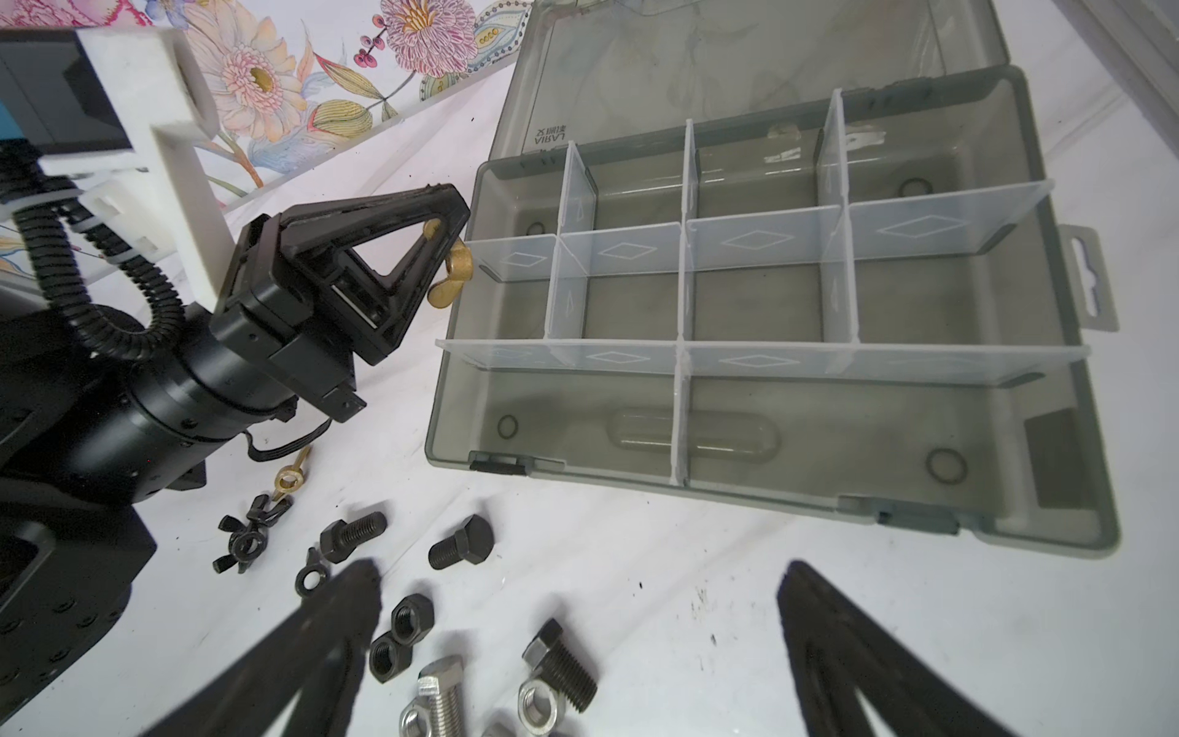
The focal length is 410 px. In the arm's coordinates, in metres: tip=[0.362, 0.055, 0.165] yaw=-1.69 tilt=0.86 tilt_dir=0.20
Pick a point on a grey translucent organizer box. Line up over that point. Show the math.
Grey translucent organizer box: pixel (765, 501)
Going straight down, the gripper lands at: (674, 545)
Gap right in the image ≈ 0.048 m
Gap up in the image ≈ 0.021 m
Image right, in the arm's axes = (cos(yaw), sin(yaw)) = (cos(-1.69), sin(-1.69)) = (-0.119, -0.993)
Image up, in the arm's axes = (-sin(yaw), cos(yaw)) = (0.993, -0.119)
Move = gap right × image right + gap up × image up = 0.048 × (-0.119, -0.993) + 0.021 × (0.993, -0.119) = (0.015, -0.050) m
Goal = tip + move = (0.362, 0.055) + (0.015, -0.050) = (0.377, 0.005) m
Length of the move = √(0.015² + (-0.050)²) = 0.052 m
Lined up to begin with (within 0.02 m)? 0.052 ≥ 0.02, so no
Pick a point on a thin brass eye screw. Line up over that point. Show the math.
Thin brass eye screw: pixel (290, 475)
Going straight down, the gripper lands at: (674, 545)
Gap right in the image ≈ -0.305 m
Gap up in the image ≈ 0.041 m
Image right, in the arm's axes = (cos(yaw), sin(yaw)) = (cos(-1.69), sin(-1.69)) = (-0.119, -0.993)
Image up, in the arm's axes = (-sin(yaw), cos(yaw)) = (0.993, -0.119)
Move = gap right × image right + gap up × image up = -0.305 × (-0.119, -0.993) + 0.041 × (0.993, -0.119) = (0.077, 0.298) m
Goal = tip + move = (0.362, 0.055) + (0.077, 0.298) = (0.439, 0.353) m
Length of the move = √(0.077² + 0.298²) = 0.308 m
Lined up to begin with (within 0.02 m)? 0.308 ≥ 0.02, so no
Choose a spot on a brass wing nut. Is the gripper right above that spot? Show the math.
Brass wing nut: pixel (455, 265)
Going straight down, the gripper lands at: (674, 545)
Gap right in the image ≈ -0.089 m
Gap up in the image ≈ 0.128 m
Image right, in the arm's axes = (cos(yaw), sin(yaw)) = (cos(-1.69), sin(-1.69)) = (-0.119, -0.993)
Image up, in the arm's axes = (-sin(yaw), cos(yaw)) = (0.993, -0.119)
Move = gap right × image right + gap up × image up = -0.089 × (-0.119, -0.993) + 0.128 × (0.993, -0.119) = (0.138, 0.073) m
Goal = tip + move = (0.362, 0.055) + (0.138, 0.073) = (0.500, 0.128) m
Length of the move = √(0.138² + 0.073²) = 0.156 m
Lined up (within 0.02 m)? 0.156 ≥ 0.02, so no
